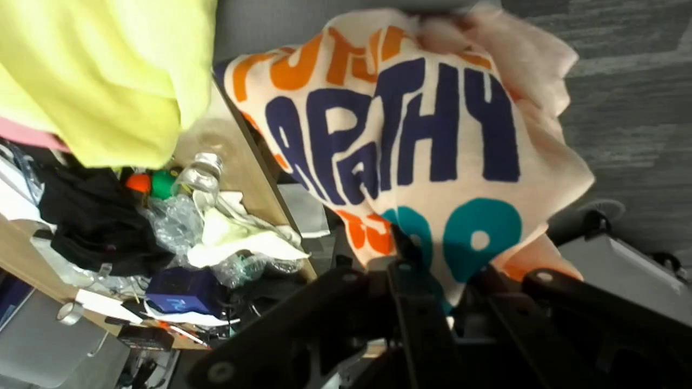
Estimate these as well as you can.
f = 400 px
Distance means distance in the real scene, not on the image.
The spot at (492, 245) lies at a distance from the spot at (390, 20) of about 11.0 centimeters.
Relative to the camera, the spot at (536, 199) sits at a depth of 12.8 centimeters.
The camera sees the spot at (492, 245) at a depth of 12.9 centimeters.
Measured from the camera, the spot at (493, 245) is 12.8 centimeters away.
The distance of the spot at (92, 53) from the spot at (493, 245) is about 26.9 centimeters.
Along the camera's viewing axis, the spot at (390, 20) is 17.8 centimeters out.
